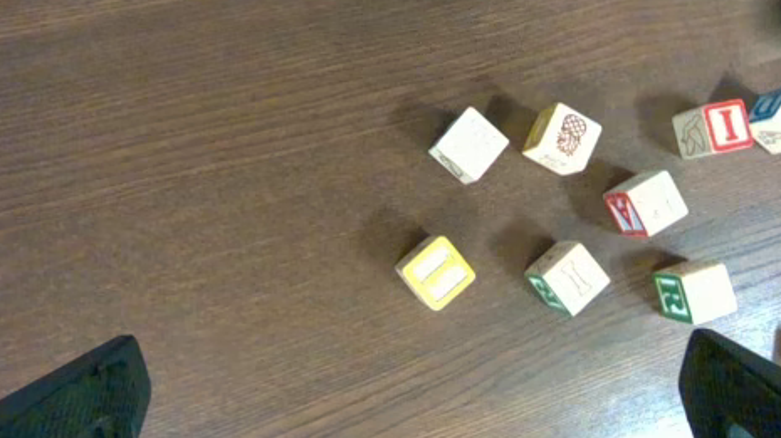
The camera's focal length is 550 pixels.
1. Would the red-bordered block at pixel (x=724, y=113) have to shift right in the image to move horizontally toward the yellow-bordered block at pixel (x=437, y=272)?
no
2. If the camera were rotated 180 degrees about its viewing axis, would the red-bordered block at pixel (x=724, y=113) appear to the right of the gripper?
no
